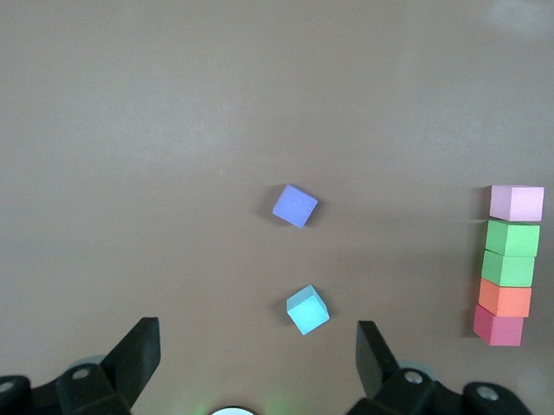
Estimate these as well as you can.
### Measured against the purple block seen at (x=518, y=203), does the sky-blue block seen at (x=306, y=309) sit left or right in the frame?
left

### Imagine someone sliding the orange block seen at (x=505, y=302) over to the sky-blue block seen at (x=306, y=309). Right or left, in the image?
left

### Do you think the sky-blue block seen at (x=306, y=309) is too wide for the gripper fingers if they open to 2 inches? Yes or no?
yes

### If the purple block seen at (x=518, y=203) were slid to the sky-blue block seen at (x=306, y=309), which way would it move in the image, down or up?
down

### Does the orange block seen at (x=505, y=302) measure under 0.9 inches across? Yes or no?
no

